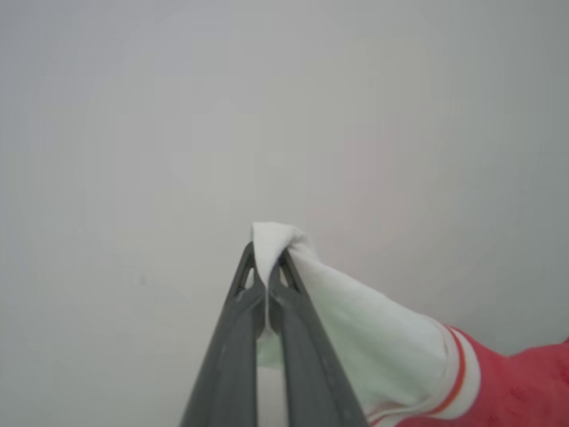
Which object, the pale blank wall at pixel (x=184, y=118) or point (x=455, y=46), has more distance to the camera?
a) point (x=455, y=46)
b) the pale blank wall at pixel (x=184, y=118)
a) point (x=455, y=46)
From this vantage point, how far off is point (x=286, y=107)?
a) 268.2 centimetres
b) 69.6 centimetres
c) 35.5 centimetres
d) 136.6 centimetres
c) 35.5 centimetres
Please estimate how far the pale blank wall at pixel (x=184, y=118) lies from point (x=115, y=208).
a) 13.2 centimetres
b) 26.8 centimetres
a) 13.2 centimetres
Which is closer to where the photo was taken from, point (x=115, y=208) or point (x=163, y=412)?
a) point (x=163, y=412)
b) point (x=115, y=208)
b) point (x=115, y=208)
